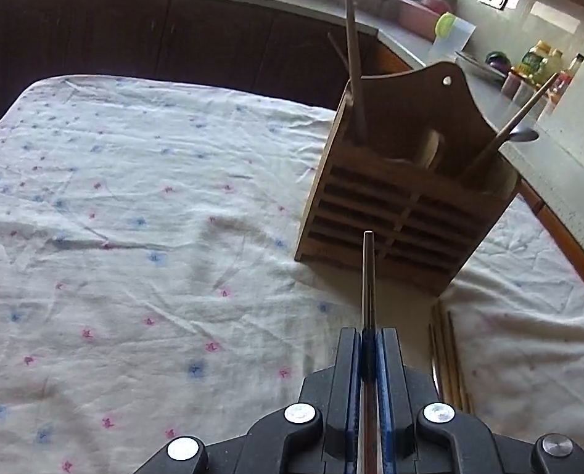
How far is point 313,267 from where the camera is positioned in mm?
358

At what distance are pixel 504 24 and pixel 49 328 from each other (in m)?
1.877

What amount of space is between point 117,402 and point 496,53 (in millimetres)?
1663

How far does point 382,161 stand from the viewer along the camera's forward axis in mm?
283

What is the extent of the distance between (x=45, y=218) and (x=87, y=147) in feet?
0.413

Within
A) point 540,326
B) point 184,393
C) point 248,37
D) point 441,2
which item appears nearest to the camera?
point 184,393

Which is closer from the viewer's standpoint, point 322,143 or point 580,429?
point 580,429

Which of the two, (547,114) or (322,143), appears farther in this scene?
(547,114)

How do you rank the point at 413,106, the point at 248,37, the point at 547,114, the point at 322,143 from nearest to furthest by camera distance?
the point at 413,106, the point at 322,143, the point at 547,114, the point at 248,37

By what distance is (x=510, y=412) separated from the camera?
0.280 metres

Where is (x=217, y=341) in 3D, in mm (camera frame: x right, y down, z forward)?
(-57, 77, 275)

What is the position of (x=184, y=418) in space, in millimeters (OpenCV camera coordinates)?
(-75, 116, 225)

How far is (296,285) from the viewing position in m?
0.336

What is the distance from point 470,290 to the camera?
15.29 inches

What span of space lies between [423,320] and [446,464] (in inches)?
11.87

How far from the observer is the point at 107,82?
0.500 metres

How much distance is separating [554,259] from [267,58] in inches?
42.62

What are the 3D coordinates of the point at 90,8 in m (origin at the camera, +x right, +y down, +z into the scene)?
(-0.679, -0.701, 0.928)

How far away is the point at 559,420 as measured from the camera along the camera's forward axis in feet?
0.912

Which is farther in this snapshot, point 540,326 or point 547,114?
point 547,114

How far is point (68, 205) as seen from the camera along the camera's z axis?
0.327 metres

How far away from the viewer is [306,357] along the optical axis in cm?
28.4

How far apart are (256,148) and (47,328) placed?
0.330 metres
